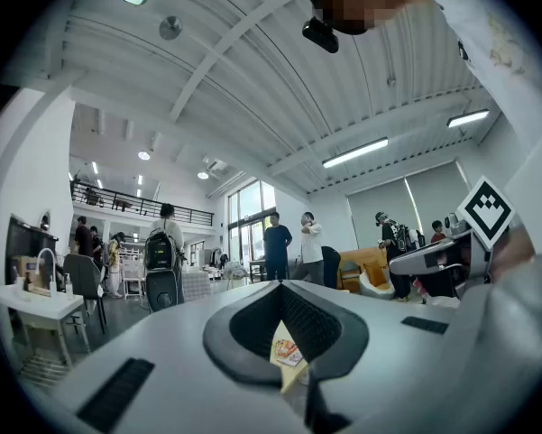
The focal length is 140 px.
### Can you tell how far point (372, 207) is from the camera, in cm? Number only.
315.4

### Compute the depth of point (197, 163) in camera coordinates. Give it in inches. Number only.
199.6

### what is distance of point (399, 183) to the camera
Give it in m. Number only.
2.790

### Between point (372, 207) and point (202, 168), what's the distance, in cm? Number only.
637.7

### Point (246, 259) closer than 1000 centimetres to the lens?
yes

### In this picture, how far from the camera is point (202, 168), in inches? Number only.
212.3

